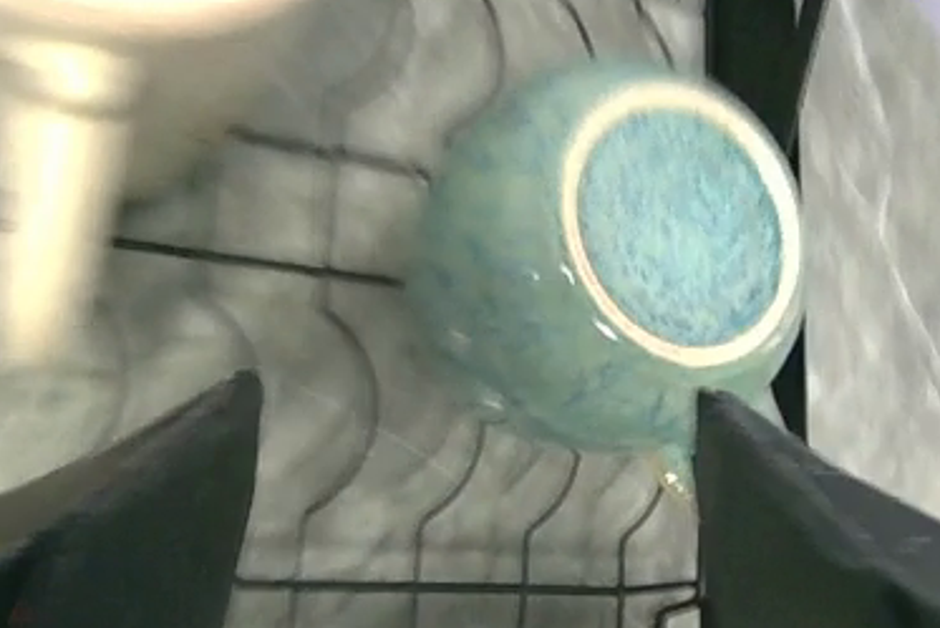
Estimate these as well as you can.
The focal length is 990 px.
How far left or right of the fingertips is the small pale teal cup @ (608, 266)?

right: 27 millimetres

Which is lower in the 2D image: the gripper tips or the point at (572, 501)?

the point at (572, 501)

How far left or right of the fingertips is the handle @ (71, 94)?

left: 73 millimetres

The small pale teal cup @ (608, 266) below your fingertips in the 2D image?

no

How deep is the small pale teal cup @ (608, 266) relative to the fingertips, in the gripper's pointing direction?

70 millimetres

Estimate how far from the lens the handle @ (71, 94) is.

174 millimetres

